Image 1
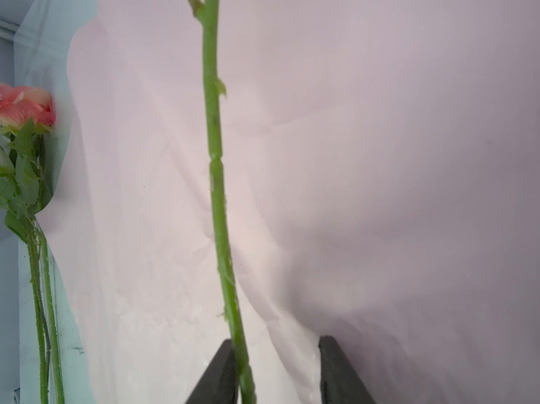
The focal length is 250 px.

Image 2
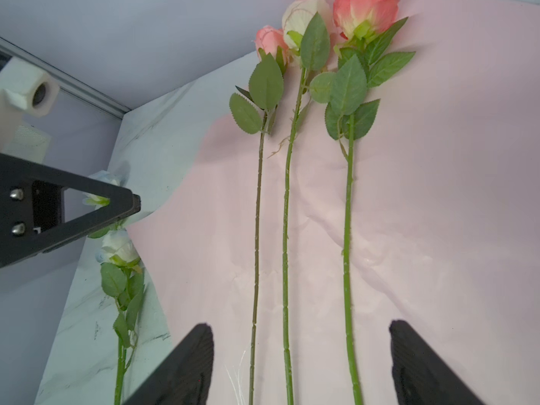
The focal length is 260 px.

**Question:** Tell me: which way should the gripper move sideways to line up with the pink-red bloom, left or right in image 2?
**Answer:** Right

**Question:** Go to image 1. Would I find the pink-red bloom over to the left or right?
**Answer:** Left

